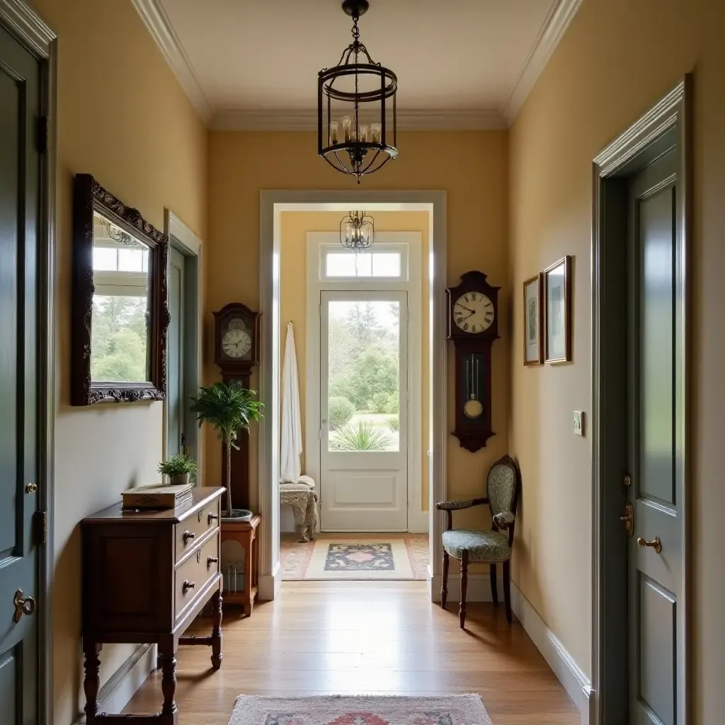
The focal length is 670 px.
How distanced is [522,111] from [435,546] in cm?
282

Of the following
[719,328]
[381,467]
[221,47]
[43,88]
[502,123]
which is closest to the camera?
[719,328]

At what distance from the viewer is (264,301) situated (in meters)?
4.48

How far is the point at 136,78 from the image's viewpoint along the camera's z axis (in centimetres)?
311

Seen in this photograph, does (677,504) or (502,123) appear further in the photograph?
(502,123)

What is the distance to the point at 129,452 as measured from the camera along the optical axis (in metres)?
2.99

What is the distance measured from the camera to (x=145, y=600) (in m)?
2.54

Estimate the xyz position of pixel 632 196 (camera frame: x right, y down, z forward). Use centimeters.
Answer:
(105, -65, 262)

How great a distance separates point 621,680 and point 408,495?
373cm

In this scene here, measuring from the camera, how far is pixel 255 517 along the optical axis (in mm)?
4293

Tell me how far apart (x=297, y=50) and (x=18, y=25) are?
1.92m

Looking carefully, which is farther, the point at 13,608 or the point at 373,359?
the point at 373,359

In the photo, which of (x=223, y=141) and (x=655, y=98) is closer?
(x=655, y=98)

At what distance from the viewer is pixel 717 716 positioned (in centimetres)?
180

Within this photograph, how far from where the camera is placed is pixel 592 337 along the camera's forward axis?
9.13 feet

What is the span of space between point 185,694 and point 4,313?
2049mm

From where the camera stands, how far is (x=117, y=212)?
107 inches

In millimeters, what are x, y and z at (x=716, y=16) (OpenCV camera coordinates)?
(952, -929, 1804)

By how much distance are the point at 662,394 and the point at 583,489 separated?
28.6 inches

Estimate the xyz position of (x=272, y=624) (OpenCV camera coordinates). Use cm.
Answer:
(-53, 155, 396)

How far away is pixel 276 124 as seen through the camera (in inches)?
176

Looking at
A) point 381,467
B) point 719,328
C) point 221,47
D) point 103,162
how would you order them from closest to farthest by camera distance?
point 719,328, point 103,162, point 221,47, point 381,467

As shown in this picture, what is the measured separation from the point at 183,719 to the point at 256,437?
75.8 inches
